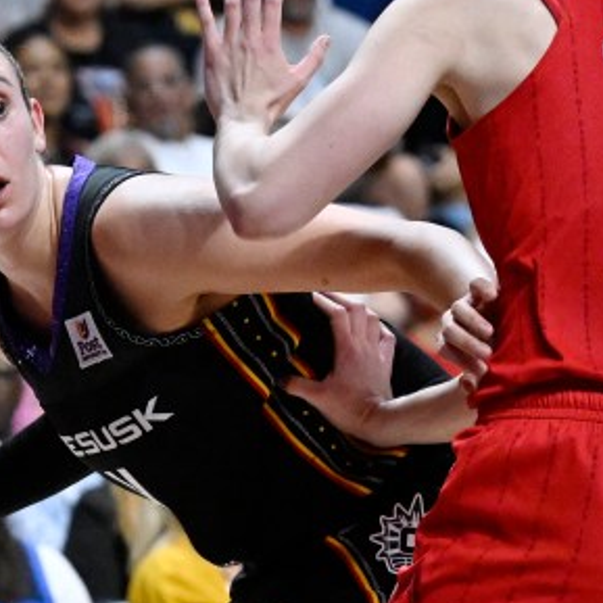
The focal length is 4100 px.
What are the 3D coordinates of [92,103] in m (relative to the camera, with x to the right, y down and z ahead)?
(-0.79, -0.75, 15.56)

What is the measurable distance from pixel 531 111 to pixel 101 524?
21.7 feet

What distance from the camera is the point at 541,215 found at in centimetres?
547

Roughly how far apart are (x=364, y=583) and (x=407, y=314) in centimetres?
663

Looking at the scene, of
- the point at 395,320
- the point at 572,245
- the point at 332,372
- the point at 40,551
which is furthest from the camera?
the point at 395,320

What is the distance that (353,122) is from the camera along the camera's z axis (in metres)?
5.38

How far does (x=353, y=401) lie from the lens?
665 cm

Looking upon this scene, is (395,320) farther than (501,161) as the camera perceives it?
Yes

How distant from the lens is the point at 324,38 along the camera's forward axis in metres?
6.35

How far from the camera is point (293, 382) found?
21.9ft

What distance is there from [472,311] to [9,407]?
6.55 m

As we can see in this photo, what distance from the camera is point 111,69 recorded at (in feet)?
53.1

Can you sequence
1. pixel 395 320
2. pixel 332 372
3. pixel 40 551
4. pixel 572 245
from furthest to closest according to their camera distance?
pixel 395 320 > pixel 40 551 > pixel 332 372 > pixel 572 245

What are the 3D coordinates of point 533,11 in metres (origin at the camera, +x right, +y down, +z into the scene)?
(0.31, -0.39, 5.48)

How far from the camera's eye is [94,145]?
1460 cm

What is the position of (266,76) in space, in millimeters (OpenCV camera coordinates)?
(-50, -319, 5815)

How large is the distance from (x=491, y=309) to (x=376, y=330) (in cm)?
118

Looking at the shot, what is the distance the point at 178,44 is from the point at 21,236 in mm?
10195

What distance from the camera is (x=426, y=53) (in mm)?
5393

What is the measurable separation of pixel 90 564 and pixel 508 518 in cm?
653

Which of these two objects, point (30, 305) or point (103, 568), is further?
point (103, 568)

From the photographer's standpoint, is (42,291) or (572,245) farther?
(42,291)

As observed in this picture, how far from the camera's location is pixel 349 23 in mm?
17606
